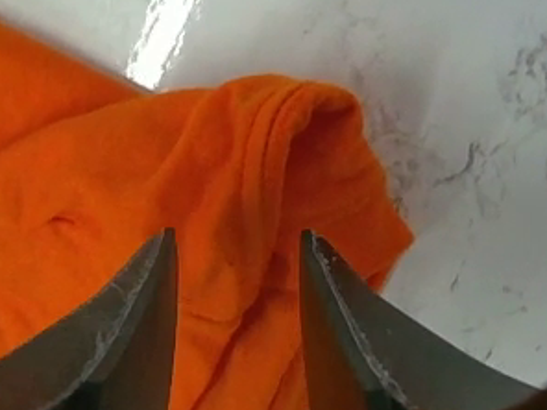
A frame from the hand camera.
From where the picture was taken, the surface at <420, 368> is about 3.3 in away.
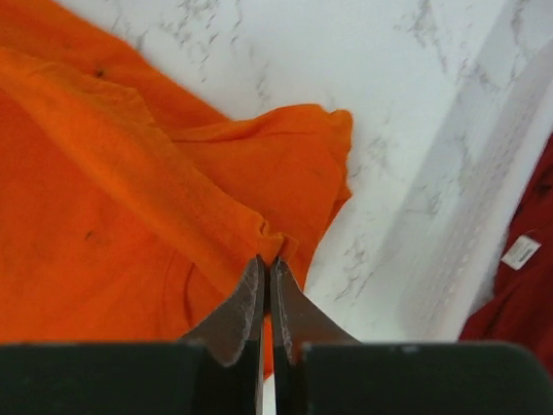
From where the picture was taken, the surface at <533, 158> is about 9.3 in away.
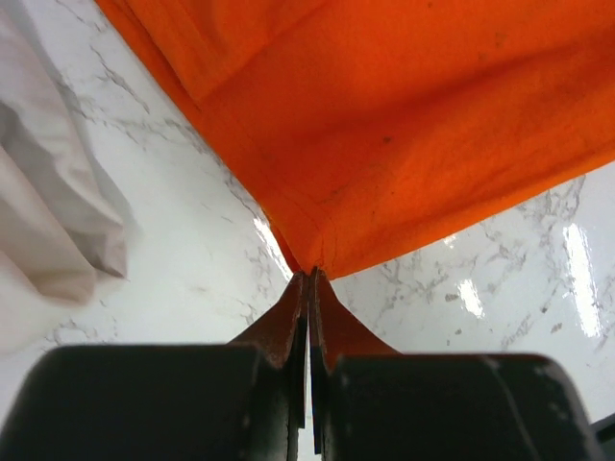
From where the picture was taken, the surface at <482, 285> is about 10.7 in away.
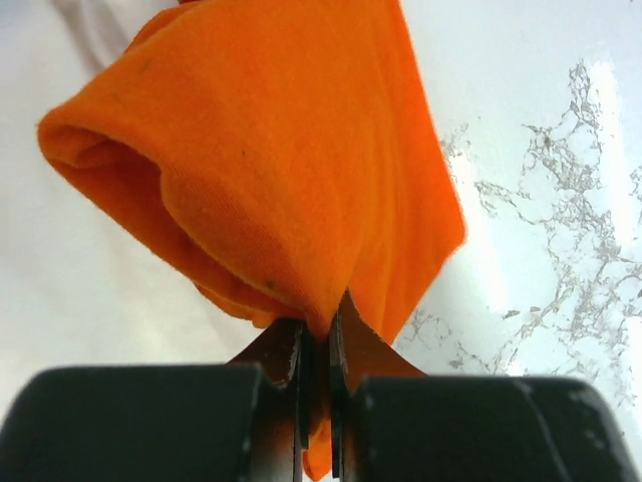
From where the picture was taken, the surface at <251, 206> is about 3.6 in away.
